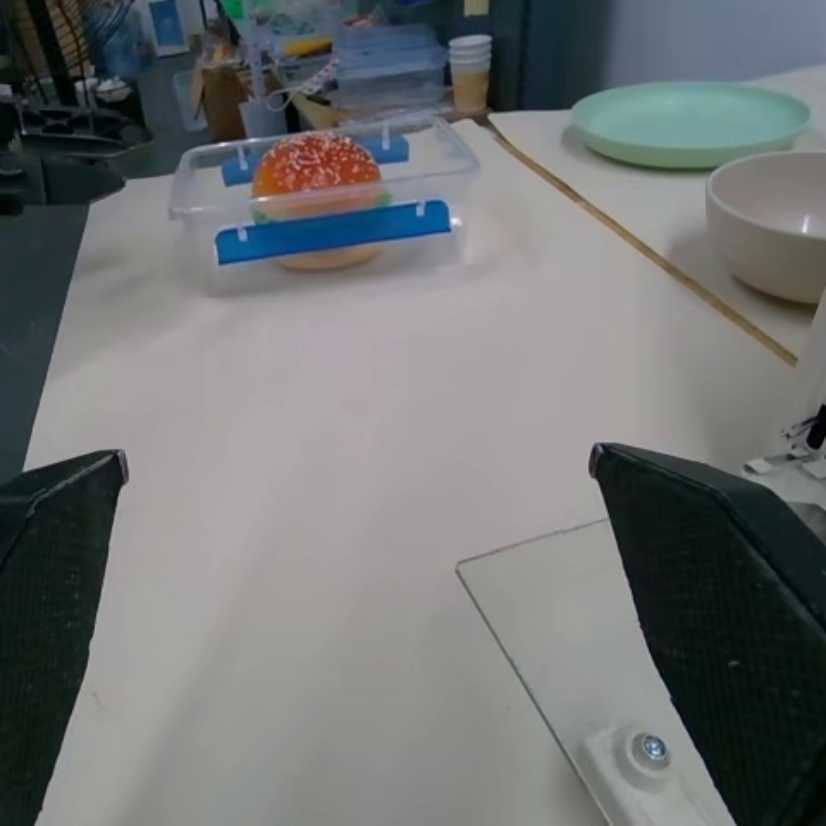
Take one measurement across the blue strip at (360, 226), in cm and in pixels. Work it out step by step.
Physical span ≈ 14.7 cm
Edge pixels: (215, 248), (447, 214)
Span in pixels = √((447 - 215)² + (248 - 214)²) = 234 px
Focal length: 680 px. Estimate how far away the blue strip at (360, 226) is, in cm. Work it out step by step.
Depth = focal length × physical span / span in pixels = 680 × 14.7 / 234 = 42.7 cm
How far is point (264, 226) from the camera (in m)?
0.426
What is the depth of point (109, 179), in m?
0.430
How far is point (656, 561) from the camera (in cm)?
8.4
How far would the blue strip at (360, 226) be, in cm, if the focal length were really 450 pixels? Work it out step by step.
Depth = focal length × physical span / span in pixels = 450 × 14.7 / 234 = 28.3 cm
